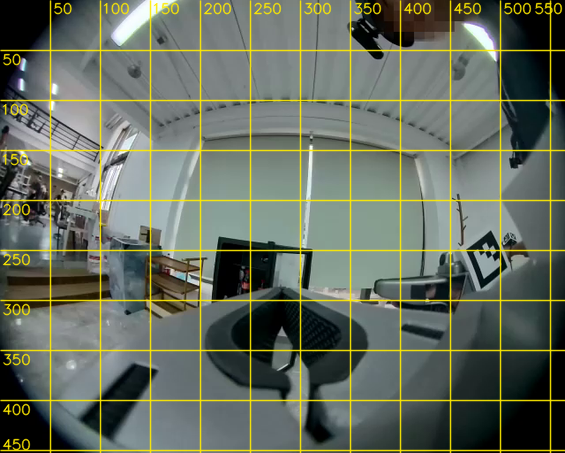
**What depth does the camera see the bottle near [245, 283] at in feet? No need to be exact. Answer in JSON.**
{"answer_ft": 3}

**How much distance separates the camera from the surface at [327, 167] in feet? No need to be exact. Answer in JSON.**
{"answer_ft": 5}

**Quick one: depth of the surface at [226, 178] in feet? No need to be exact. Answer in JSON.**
{"answer_ft": 6}

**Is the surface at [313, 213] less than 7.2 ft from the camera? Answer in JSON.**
{"answer": true}

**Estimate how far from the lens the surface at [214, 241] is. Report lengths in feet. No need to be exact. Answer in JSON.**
{"answer_ft": 5}

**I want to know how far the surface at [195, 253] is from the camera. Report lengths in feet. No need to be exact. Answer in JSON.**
{"answer_ft": 5}

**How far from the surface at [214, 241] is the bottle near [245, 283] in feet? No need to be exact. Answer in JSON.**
{"answer_ft": 3}

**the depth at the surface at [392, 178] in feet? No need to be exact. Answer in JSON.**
{"answer_ft": 5}

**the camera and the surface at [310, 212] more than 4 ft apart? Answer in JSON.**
{"answer": true}

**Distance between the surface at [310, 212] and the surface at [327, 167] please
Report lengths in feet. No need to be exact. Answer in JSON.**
{"answer_ft": 2}

